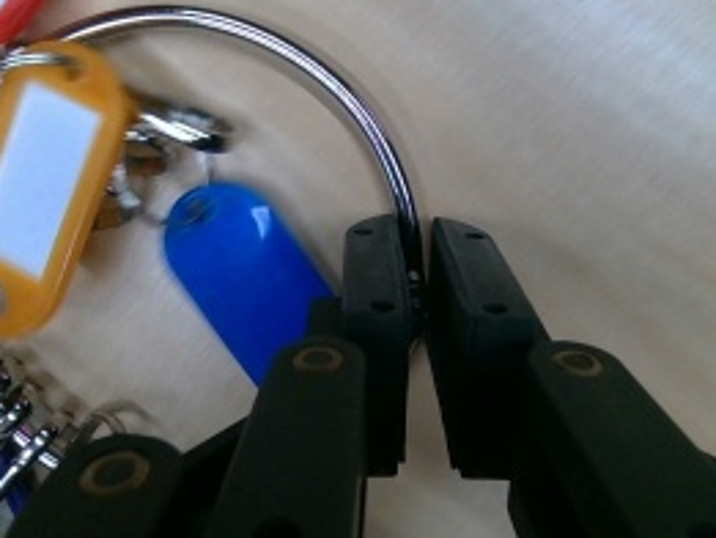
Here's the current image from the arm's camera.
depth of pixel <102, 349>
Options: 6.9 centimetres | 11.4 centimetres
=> 11.4 centimetres
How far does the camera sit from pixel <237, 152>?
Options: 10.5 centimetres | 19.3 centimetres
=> 10.5 centimetres
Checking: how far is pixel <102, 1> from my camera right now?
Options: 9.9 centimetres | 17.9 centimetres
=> 9.9 centimetres
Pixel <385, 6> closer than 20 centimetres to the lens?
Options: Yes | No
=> Yes
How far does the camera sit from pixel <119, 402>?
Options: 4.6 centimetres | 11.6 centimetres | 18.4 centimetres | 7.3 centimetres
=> 11.6 centimetres
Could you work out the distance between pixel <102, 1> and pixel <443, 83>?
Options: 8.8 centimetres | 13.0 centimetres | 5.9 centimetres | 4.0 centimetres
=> 5.9 centimetres
